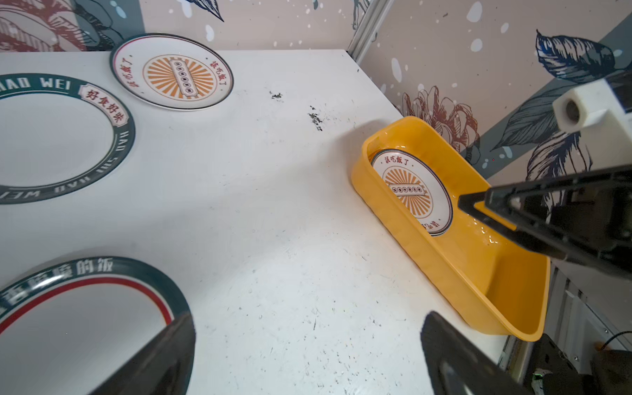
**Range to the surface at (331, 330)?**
It's 0.299 m away.

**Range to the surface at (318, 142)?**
It's 0.457 m away.

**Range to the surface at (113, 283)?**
It's 0.226 m away.

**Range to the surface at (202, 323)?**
It's 0.248 m away.

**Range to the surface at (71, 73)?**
It's 0.318 m away.

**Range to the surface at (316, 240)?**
It's 0.351 m away.

